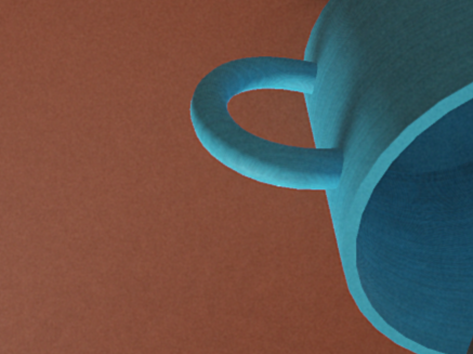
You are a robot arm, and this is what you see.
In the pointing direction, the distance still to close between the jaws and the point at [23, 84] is 10.5 centimeters.
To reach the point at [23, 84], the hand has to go left.
